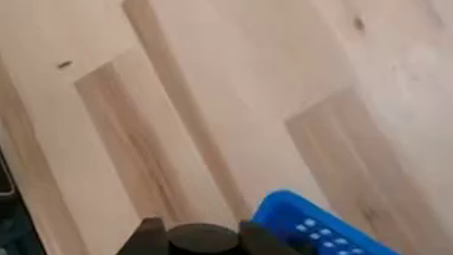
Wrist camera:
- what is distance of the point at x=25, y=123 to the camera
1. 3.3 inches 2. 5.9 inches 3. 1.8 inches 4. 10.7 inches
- 4.
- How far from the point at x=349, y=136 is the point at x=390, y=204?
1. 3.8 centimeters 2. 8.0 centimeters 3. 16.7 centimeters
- 1.
